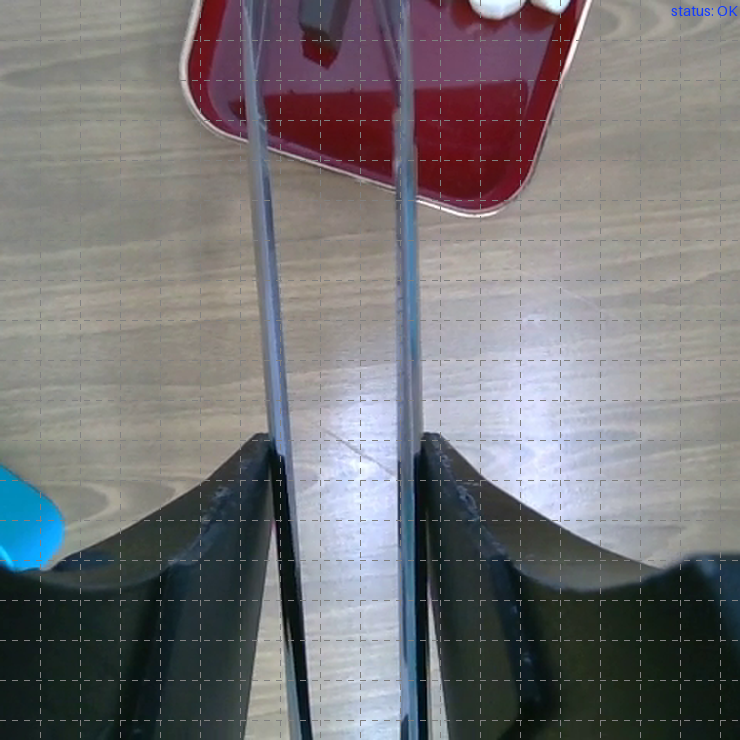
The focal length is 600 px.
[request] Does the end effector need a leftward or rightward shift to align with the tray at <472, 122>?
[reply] Right.
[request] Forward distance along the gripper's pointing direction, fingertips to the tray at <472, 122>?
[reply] 0.194 meters.
